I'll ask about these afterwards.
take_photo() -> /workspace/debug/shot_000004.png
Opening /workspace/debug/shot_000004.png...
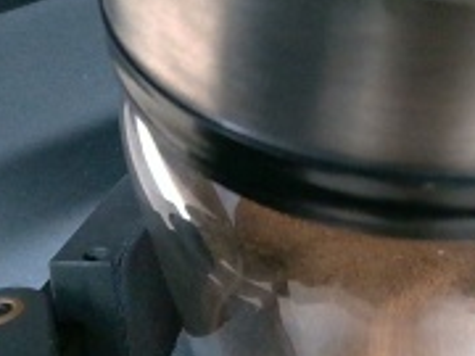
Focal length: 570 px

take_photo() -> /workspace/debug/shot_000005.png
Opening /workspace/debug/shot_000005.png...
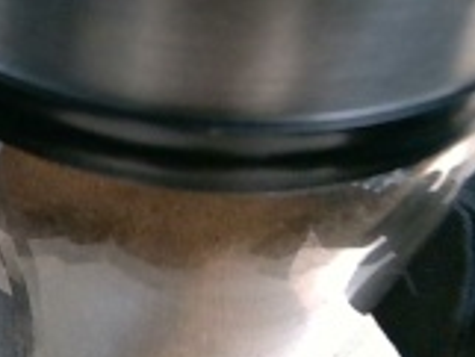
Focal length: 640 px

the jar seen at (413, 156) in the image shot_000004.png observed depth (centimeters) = 5.0
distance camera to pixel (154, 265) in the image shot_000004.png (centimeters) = 8.3
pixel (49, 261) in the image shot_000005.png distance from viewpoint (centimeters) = 6.4
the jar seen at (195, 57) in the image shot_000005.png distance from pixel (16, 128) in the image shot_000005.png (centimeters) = 1.7
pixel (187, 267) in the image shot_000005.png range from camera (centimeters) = 6.3
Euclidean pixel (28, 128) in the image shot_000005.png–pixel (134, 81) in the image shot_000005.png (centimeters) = 1.1
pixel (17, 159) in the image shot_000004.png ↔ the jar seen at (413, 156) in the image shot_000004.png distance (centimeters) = 17.2
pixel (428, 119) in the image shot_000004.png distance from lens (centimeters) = 4.8
